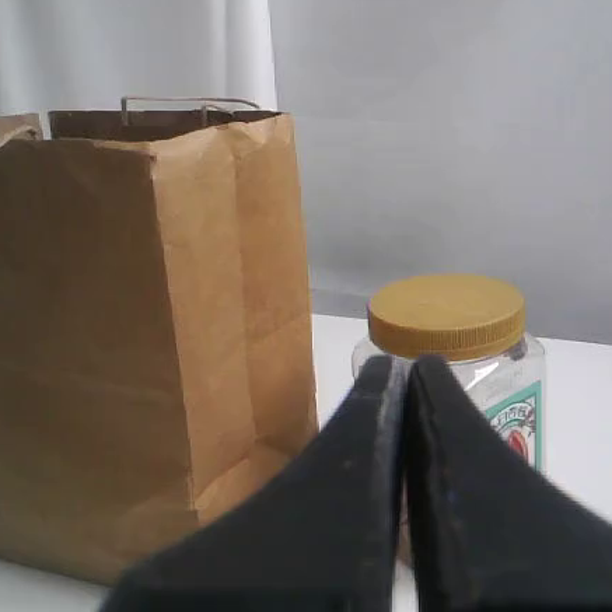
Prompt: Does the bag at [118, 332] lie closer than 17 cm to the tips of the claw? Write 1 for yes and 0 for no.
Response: 0

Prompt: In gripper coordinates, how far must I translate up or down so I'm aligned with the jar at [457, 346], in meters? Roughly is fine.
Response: 0.10 m down

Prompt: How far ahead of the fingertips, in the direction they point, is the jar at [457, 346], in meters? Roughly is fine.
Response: about 0.22 m

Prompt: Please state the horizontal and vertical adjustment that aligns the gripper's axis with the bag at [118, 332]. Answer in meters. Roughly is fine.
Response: 0.14 m left and 0.09 m down

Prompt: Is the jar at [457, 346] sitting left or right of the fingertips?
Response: right

